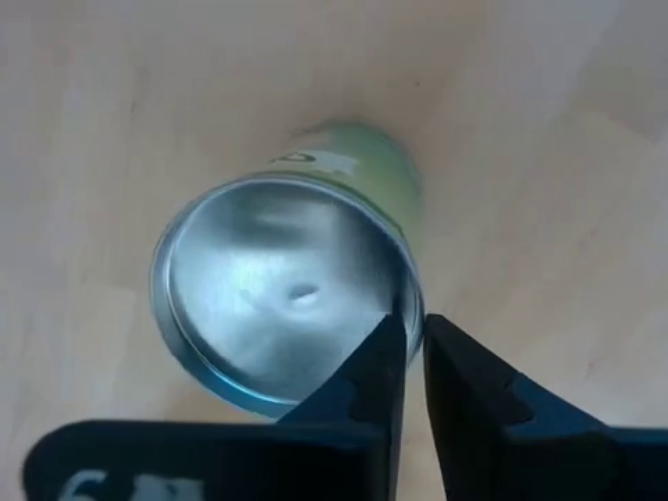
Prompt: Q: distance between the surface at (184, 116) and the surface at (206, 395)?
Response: Roughly 5.8 inches in a straight line.

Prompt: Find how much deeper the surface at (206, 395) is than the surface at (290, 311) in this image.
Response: That's about 4.9 inches.

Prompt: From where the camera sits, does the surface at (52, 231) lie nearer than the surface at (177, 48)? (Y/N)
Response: N

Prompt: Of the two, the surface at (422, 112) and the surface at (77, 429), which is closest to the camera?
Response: That's the surface at (77, 429).

